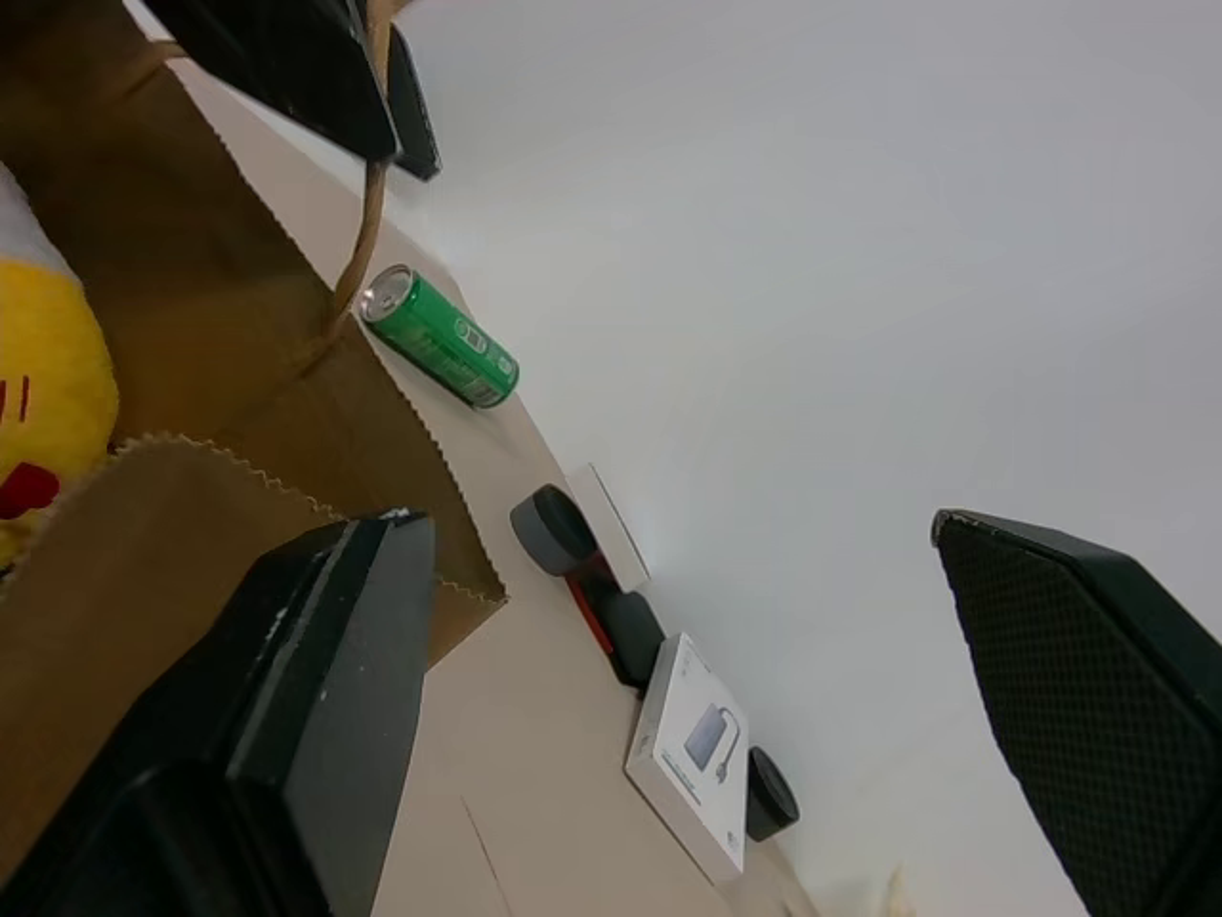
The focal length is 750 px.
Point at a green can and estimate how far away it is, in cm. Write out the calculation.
Position in the image: (405, 310)
Edges: (418, 365), (460, 312)
Size in pixels = sqrt((460 - 418)**2 + (365 - 312)**2) = 68 px
Physical size ~ 5.6 cm
Depth = focal length * physical size / size in pixels = 750 * 5.6 / 68 = 61.8 cm
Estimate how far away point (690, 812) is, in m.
0.476
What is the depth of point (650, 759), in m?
0.478
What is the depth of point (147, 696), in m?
0.061
